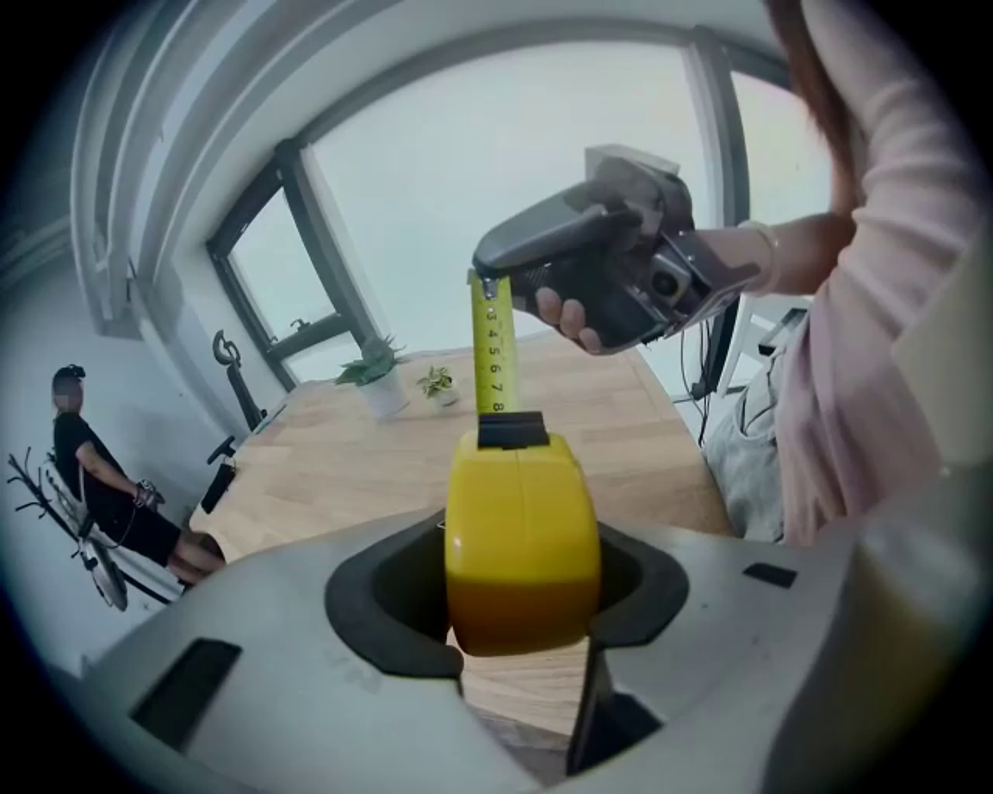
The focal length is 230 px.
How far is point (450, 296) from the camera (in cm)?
96.5
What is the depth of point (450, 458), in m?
0.372
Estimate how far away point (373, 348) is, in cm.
47.9
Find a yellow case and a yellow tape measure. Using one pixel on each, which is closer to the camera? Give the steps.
Yellow case: pixel (522, 541), depth ≈ 7.1 cm
Yellow tape measure: pixel (494, 348), depth ≈ 12.2 cm
Comparison: 7.1 < 12.2
Closer to the camera: yellow case
